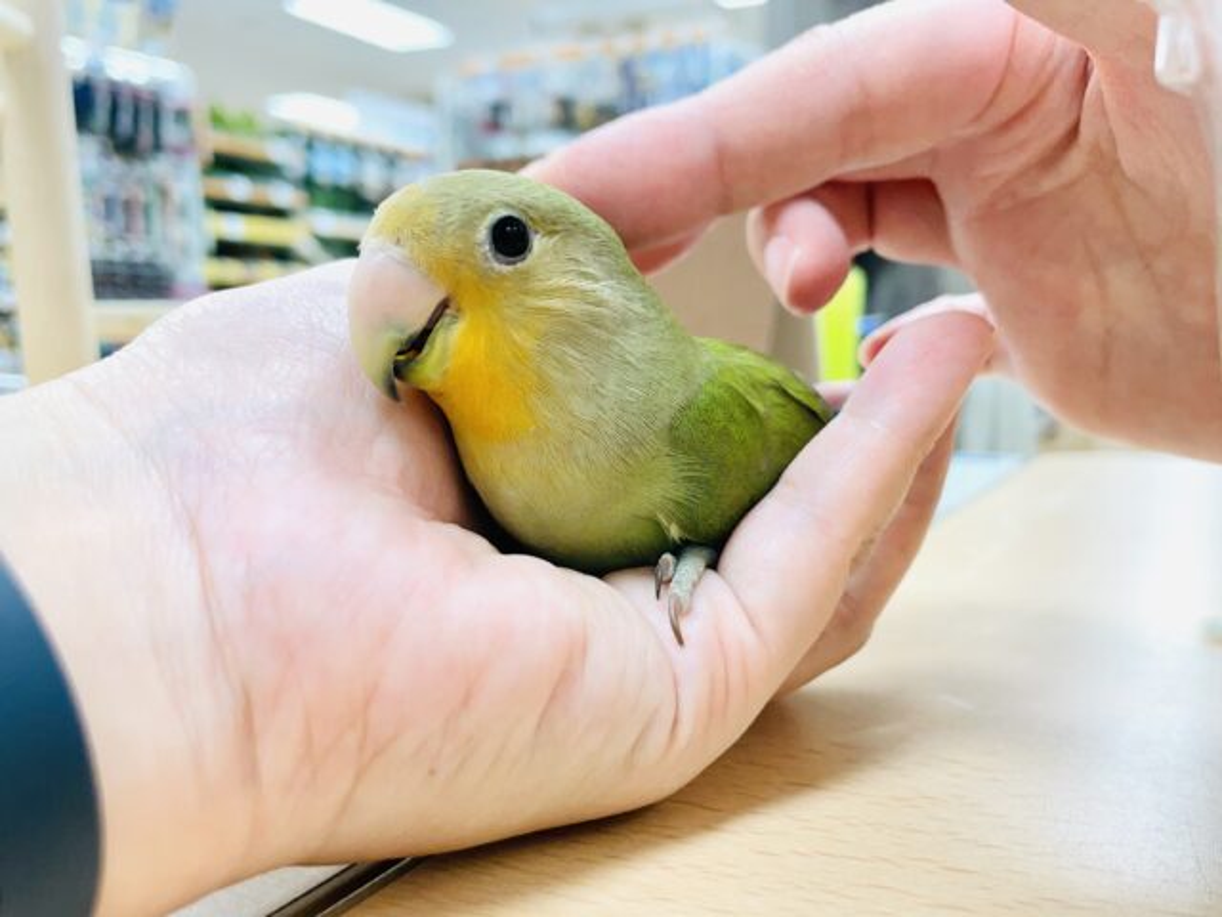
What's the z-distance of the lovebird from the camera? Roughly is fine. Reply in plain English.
About 244 mm.
